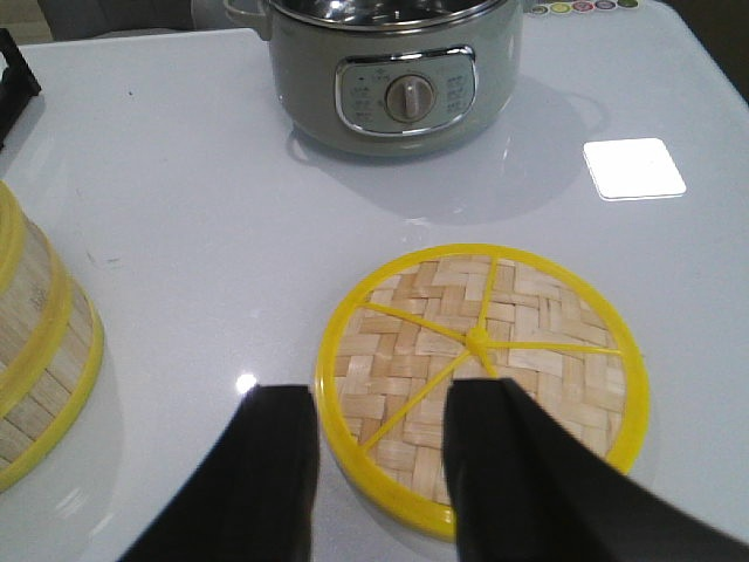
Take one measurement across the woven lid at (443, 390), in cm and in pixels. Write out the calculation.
Physical size ~ 21.8 cm
Edges: (328, 436), (621, 321)
Apparent size = sqrt((621 - 328)**2 + (436 - 321)**2) = 315 px
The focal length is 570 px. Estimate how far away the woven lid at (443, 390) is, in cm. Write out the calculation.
Distance = focal length * physical size / apparent size = 570 * 21.8 / 315 = 39.4 cm
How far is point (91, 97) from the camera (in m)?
0.67
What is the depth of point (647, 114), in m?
0.59
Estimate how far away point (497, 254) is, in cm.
45.0
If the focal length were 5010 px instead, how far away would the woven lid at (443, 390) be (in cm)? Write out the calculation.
Distance = focal length * physical size / apparent size = 5010 * 21.8 / 315 = 346.7 cm
